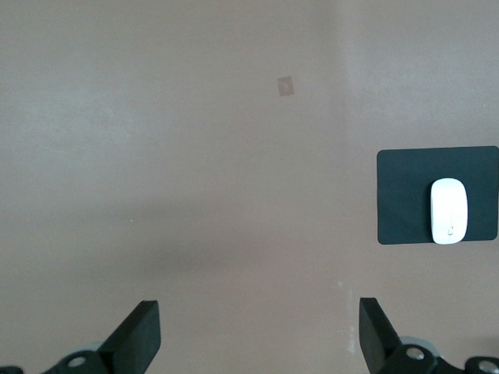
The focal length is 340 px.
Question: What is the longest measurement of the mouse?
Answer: about 10.8 centimetres

